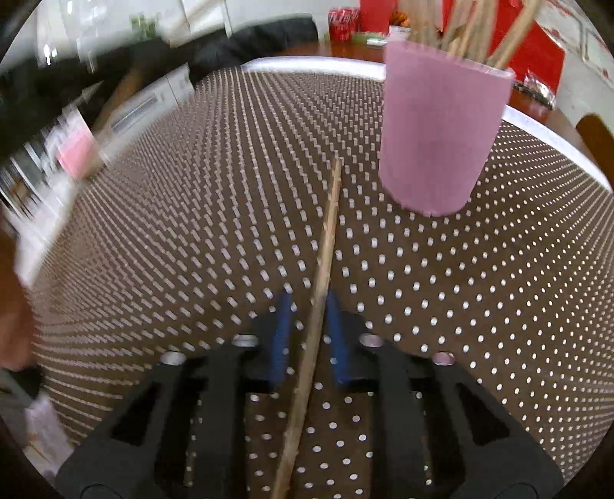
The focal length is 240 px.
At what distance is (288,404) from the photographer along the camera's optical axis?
10.1 centimetres

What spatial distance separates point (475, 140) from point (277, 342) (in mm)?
140

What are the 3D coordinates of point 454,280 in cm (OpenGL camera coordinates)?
(9.2, -2.7, -12.6)

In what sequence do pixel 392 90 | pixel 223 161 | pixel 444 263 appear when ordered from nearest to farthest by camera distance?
1. pixel 392 90
2. pixel 444 263
3. pixel 223 161

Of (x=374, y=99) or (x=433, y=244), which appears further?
(x=374, y=99)

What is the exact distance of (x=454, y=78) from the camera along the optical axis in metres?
0.07

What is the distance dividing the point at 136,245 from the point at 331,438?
0.21 metres

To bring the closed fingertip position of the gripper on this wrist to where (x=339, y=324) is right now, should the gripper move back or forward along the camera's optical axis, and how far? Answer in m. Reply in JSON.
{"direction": "back", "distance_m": 0.036}

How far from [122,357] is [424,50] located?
0.27 metres

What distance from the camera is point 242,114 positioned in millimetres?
267

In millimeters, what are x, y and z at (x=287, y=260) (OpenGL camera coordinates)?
(-13, -15, -149)

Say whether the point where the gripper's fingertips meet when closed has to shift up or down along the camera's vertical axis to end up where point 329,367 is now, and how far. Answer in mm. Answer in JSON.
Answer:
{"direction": "down", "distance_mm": 32}

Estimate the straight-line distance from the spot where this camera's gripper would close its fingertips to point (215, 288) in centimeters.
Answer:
6.4

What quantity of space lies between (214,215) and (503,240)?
0.746 ft

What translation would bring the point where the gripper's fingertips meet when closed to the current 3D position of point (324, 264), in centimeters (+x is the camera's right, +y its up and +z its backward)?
(0.9, 2.0, -1.2)

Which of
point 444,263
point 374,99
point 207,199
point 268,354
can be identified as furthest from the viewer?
point 374,99

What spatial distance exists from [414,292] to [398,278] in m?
0.01

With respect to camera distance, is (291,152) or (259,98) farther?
(259,98)

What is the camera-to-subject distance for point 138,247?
0.561 ft

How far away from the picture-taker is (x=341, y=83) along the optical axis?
294 mm

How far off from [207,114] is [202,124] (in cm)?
2.8

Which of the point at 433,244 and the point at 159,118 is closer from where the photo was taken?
the point at 433,244

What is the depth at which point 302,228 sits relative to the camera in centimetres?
16.1

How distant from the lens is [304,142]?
0.22 meters

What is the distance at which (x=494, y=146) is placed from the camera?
0.637 feet

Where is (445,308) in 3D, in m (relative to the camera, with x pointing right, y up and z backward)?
(0.081, -0.042, -0.119)

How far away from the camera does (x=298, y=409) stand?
9.7 cm
